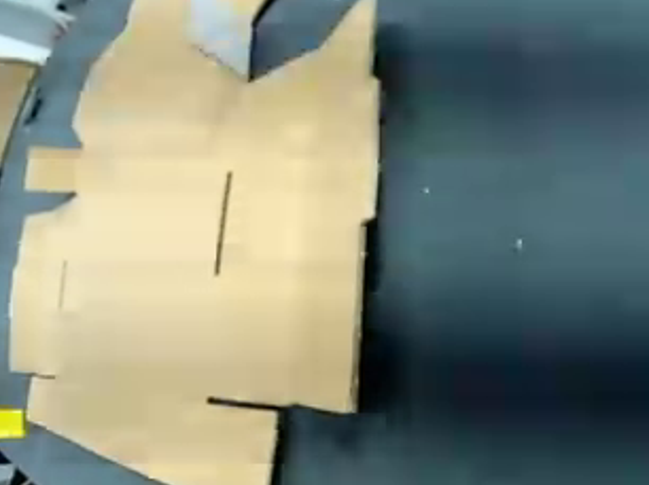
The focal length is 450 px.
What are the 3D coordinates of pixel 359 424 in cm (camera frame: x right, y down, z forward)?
(1.0, 5.2, 12.0)

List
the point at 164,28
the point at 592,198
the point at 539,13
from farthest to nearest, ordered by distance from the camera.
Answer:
the point at 164,28 > the point at 539,13 > the point at 592,198

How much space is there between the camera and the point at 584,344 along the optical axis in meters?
0.090

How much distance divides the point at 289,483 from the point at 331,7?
192 mm

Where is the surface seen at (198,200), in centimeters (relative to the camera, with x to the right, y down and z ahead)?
(-5.6, -2.1, 19.4)

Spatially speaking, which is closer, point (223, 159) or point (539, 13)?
point (539, 13)

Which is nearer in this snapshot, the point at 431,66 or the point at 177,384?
the point at 431,66

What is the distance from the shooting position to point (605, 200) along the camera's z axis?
0.096m

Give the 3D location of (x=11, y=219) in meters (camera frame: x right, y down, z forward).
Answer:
(-0.417, -0.062, 0.494)

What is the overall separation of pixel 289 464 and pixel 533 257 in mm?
98

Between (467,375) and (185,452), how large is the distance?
11.9 centimetres

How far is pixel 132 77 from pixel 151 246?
0.165 meters

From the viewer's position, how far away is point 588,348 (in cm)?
8.9

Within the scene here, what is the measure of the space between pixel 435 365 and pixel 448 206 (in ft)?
0.145

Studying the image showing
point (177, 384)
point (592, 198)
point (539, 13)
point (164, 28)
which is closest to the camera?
point (592, 198)

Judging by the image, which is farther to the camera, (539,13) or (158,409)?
(158,409)

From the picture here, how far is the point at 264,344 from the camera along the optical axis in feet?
0.481

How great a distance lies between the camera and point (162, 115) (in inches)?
9.53

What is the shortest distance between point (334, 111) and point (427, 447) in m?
0.113

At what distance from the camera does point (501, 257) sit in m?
0.108

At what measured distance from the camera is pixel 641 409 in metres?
0.077

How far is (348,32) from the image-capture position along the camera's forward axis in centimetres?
15.2

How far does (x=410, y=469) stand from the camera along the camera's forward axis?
106 mm
